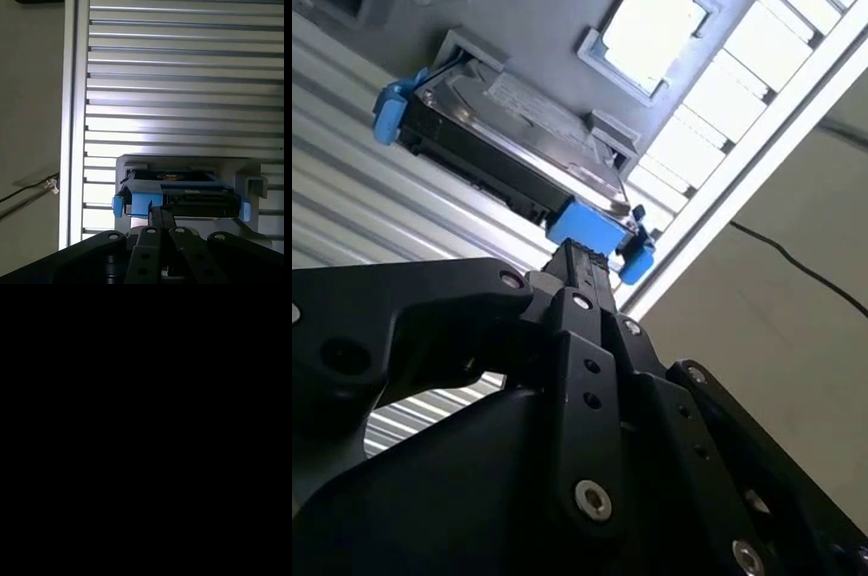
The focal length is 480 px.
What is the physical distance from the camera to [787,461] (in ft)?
0.328

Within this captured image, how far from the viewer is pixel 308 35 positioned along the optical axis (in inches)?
11.12

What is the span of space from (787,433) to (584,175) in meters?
1.689

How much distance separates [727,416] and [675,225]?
0.886ft

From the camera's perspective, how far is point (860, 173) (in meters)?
1.043

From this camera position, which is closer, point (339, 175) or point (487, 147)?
point (487, 147)

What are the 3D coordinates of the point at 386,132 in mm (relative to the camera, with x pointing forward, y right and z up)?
(159, -66, 53)

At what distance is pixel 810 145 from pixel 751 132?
0.809m

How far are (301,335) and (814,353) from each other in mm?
1556

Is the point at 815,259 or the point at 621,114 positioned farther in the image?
the point at 815,259

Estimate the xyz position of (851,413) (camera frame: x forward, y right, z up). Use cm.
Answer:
(157.1, 88.4, -40.8)

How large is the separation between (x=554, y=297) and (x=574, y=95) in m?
0.217

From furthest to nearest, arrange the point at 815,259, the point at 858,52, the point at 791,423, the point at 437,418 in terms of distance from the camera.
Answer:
the point at 791,423 > the point at 815,259 > the point at 437,418 > the point at 858,52

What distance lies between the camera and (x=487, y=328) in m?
0.107

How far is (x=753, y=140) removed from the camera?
33.0 cm

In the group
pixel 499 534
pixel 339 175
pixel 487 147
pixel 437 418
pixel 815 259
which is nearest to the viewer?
pixel 499 534

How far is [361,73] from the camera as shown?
0.295m

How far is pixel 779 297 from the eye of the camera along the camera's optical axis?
1316 mm

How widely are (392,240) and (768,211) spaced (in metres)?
0.955

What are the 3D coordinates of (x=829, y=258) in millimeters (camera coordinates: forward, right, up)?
(1187, 612, 73)

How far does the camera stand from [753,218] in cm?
112.1

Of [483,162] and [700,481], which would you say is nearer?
[700,481]

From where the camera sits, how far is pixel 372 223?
35.0 cm
